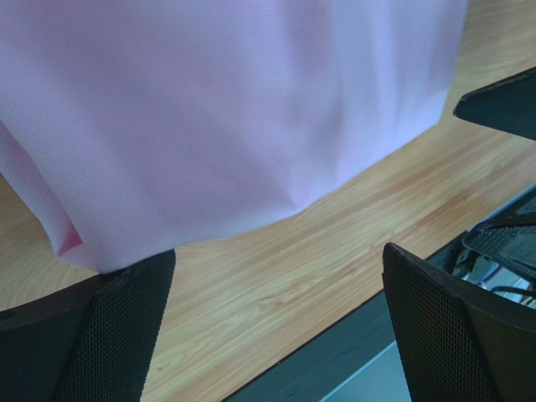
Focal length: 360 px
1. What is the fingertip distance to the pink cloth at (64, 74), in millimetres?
I'd put it at 95 mm.
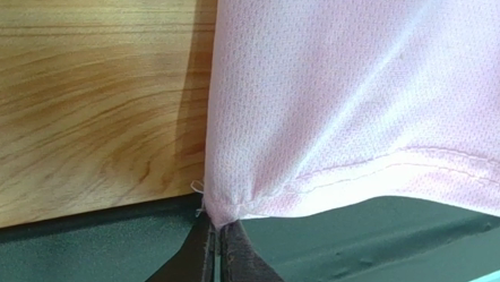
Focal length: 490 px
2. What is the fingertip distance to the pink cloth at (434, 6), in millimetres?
I'd put it at 86 mm.
